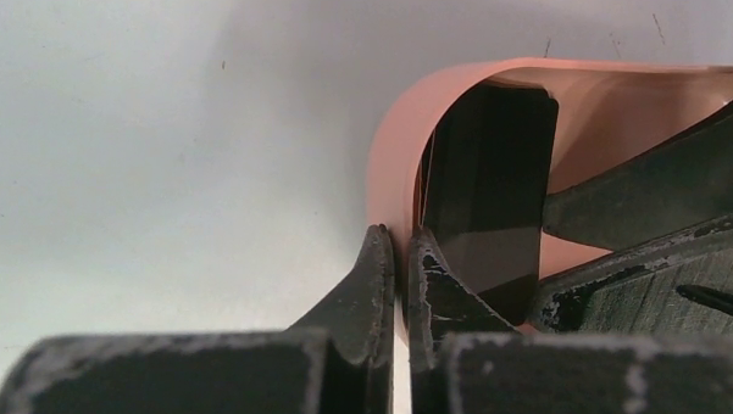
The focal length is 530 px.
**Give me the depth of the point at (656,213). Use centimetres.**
17.5 centimetres

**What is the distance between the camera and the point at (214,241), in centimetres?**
17.3 centimetres

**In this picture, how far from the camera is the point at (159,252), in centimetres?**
16.8 centimetres

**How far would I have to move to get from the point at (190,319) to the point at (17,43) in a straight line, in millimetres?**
94 millimetres

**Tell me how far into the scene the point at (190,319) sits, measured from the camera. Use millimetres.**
174 millimetres

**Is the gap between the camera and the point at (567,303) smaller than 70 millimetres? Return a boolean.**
false

